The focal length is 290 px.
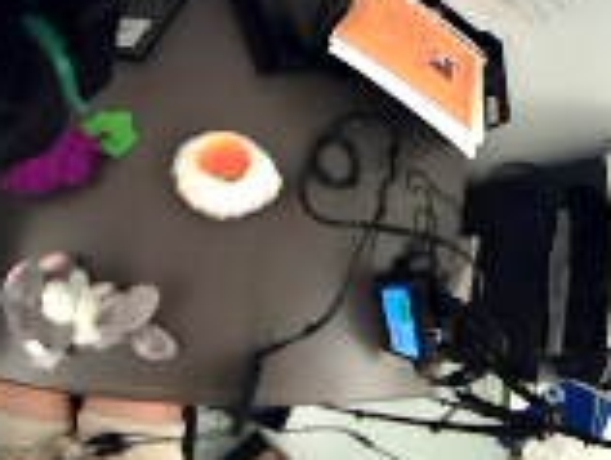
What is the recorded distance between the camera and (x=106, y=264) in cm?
31.8

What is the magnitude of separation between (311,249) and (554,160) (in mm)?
894

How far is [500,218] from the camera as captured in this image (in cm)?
80.5

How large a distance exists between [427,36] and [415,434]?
5.450ft

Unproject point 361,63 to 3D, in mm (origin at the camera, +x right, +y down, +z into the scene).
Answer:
(66, -226, 370)

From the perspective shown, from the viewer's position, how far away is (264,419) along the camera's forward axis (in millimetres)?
944

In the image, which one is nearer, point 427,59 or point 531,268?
point 427,59

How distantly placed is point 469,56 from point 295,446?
141.1 cm

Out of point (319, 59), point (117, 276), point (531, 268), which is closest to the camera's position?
point (117, 276)

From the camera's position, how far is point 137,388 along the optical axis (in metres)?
0.301

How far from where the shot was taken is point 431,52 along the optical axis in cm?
43.9

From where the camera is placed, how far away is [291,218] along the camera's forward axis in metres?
0.413

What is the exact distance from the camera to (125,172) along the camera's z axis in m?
0.345

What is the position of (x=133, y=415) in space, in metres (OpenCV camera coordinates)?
(-0.283, 0.267, 0.364)

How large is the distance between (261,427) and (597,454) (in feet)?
7.373

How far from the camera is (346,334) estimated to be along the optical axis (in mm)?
410

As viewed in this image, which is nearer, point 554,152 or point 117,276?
point 117,276

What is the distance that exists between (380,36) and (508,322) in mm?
736

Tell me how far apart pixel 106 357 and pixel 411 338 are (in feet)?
1.297

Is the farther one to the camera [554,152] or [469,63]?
[554,152]

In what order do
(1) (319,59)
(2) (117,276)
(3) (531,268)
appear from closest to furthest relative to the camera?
(2) (117,276)
(1) (319,59)
(3) (531,268)

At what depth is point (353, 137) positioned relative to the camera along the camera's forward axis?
0.471 meters

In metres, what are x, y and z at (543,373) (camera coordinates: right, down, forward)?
(0.623, 0.353, 0.542)
